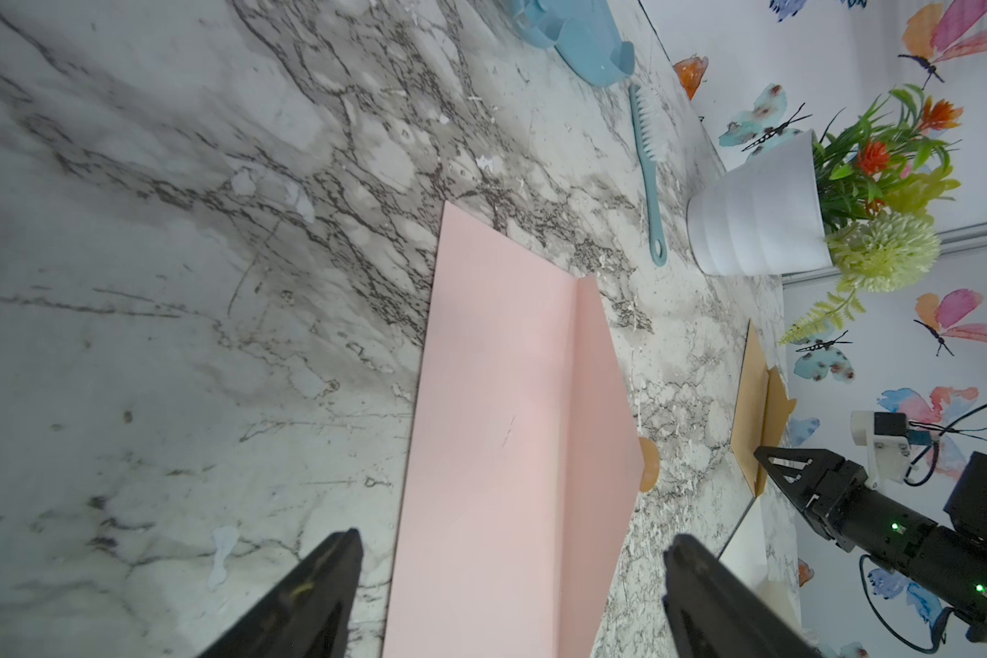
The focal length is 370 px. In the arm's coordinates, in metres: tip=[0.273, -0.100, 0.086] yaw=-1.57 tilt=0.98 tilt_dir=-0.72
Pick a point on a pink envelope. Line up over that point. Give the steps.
Pink envelope: pixel (526, 456)
Going straight down, the gripper lands at: (376, 503)
Gap right in the picture: about 0.085 m
Gap up in the picture: about 0.012 m
Picture right, in the arm's axes = (cos(yaw), sin(yaw)) = (cos(-1.57), sin(-1.57)) = (0.001, -1.000)
Picture up, in the arm's axes = (-sin(yaw), cos(yaw)) = (1.000, 0.001)
Move = gap right * picture right + gap up * picture up = 0.085 * (0.001, -1.000) + 0.012 * (1.000, 0.001) = (0.012, -0.085) m
Target = tip + move = (0.273, -0.100) + (0.012, -0.085) = (0.285, -0.185) m
Distance to move = sqrt(0.012^2 + (-0.085)^2) = 0.086 m
Lined up before the move (within 0.02 m)? 0.086 >= 0.02, so no
